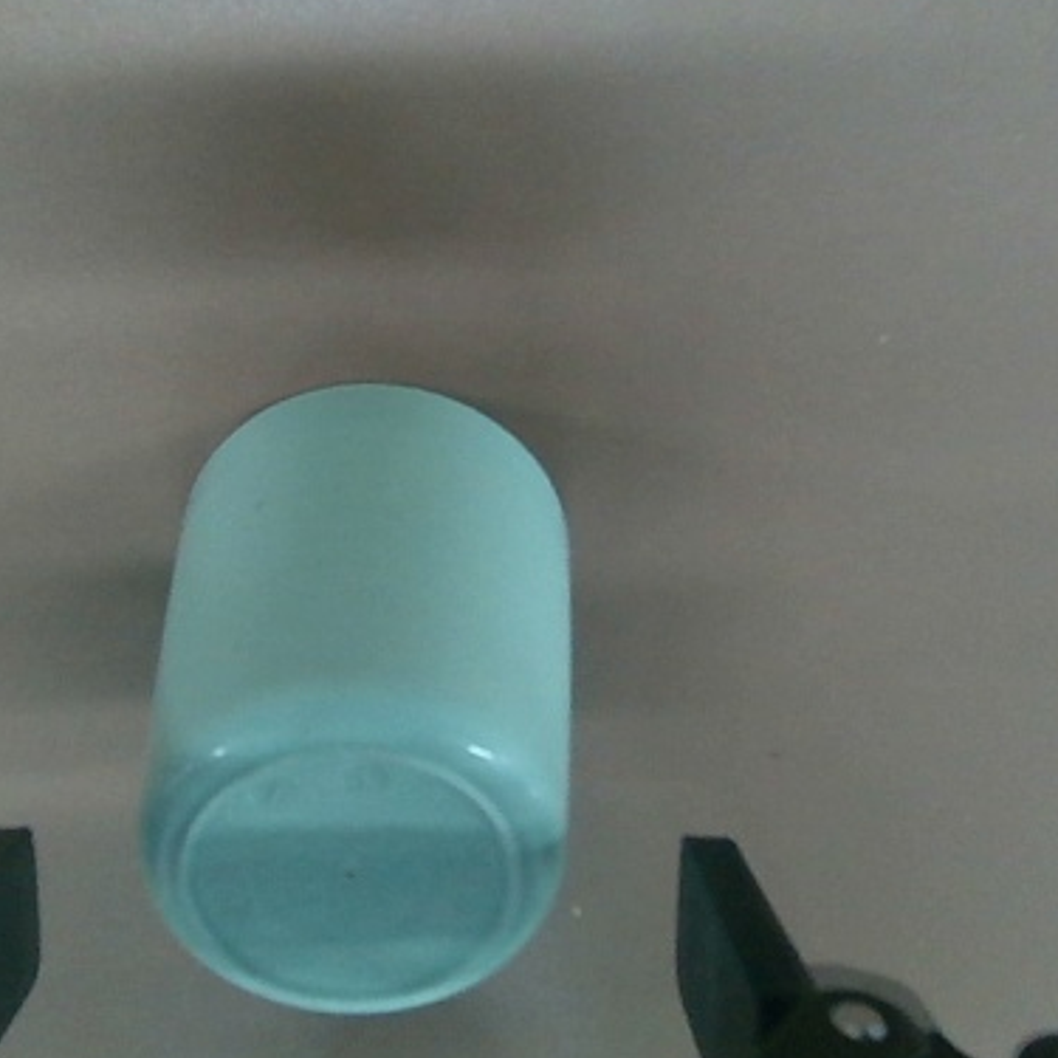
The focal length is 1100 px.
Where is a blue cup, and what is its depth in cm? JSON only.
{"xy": [362, 701], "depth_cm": 13.1}
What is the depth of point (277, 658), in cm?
13.9
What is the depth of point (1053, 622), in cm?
22.4
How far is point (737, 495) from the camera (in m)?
0.211
